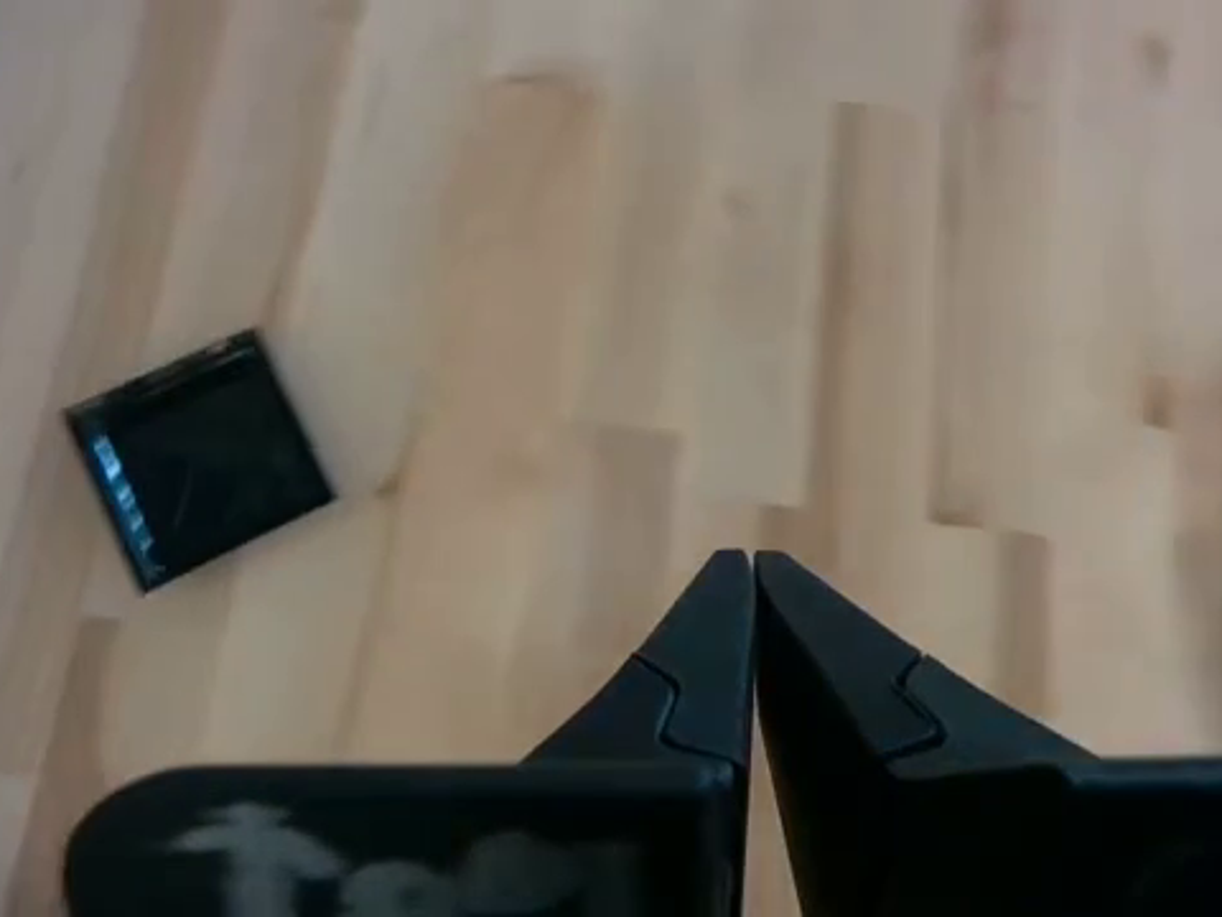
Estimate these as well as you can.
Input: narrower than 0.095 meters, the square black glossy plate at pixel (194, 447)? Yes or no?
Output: yes
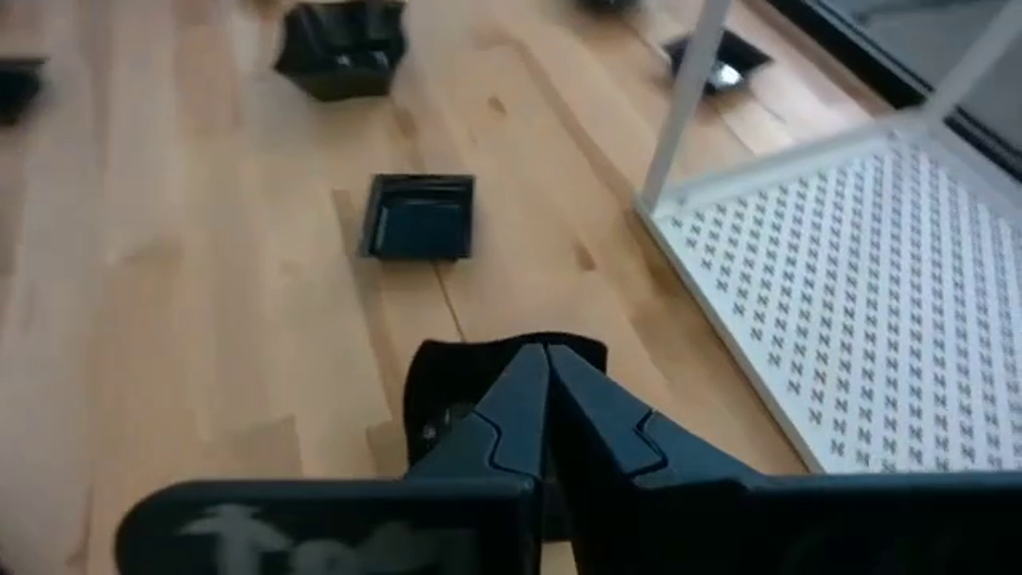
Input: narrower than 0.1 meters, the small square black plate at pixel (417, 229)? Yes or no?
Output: yes
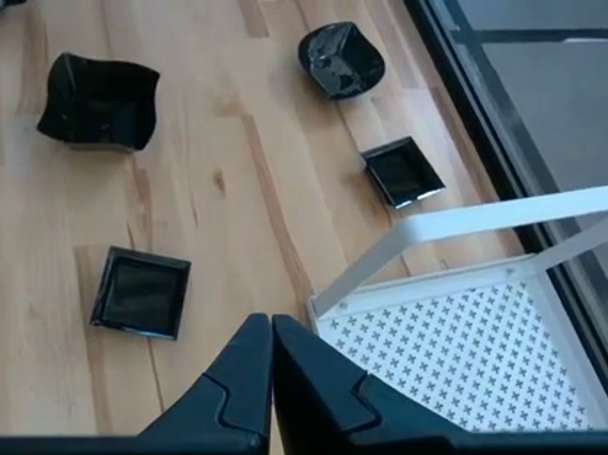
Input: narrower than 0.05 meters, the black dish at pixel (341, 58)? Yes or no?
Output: no
